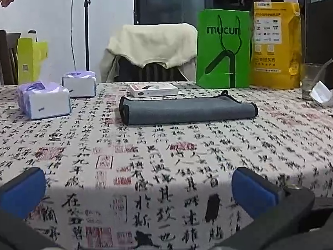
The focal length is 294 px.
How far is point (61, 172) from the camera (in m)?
0.377
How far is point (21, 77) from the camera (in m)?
0.799
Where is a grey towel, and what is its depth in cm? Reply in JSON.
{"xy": [186, 108], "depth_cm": 59.5}
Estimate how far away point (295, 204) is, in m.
0.079
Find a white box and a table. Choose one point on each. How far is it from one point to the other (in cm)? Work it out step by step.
White box: at (153, 90), depth: about 85.3 cm
Table: at (101, 209), depth: about 34.6 cm
Difference across the image: about 18.3 cm
Depth difference = 85.3 - 34.6 = 50.7 cm
Distance = sqrt(difference across the image^2 + depth difference^2) = sqrt(18.3^2 + 50.7^2) = 53.9 cm
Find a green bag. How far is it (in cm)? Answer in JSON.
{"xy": [223, 50], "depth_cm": 95.3}
